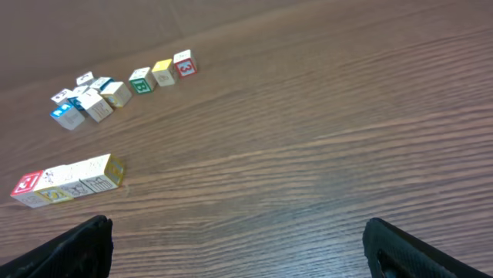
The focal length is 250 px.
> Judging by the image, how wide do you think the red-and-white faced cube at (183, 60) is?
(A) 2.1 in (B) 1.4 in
(B) 1.4 in
